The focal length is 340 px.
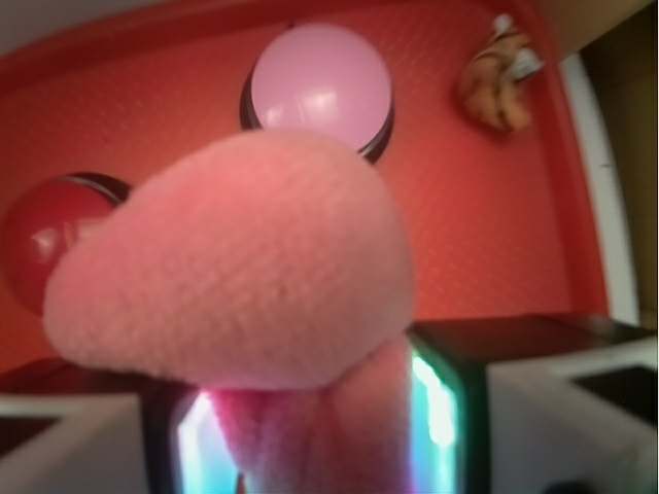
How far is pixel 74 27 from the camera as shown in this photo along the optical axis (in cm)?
17.3

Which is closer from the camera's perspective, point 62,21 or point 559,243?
point 62,21

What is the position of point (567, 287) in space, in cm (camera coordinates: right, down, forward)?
(16.6, 2.3, 21.1)

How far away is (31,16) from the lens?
0.528ft

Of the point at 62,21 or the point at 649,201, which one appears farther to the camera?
the point at 649,201

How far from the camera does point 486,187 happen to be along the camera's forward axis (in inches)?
8.04

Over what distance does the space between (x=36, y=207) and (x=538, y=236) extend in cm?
28.0

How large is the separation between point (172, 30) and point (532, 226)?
246 mm

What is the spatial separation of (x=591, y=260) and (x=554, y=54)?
129 millimetres

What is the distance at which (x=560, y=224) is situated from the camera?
0.679 feet

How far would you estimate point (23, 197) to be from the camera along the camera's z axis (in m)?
0.154

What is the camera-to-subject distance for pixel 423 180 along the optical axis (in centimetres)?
20.1

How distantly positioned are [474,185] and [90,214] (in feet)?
0.691

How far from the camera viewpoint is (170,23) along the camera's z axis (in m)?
0.179

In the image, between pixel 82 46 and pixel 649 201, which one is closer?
pixel 82 46

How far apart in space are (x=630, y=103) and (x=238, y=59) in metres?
0.263

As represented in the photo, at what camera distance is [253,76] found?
16.1 centimetres

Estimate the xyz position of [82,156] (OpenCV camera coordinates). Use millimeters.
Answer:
(-135, -56, 191)

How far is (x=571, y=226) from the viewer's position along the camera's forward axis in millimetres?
203

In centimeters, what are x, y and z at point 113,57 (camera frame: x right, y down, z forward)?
(-11.7, -11.5, 18.8)

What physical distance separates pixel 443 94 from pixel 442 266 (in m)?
0.104
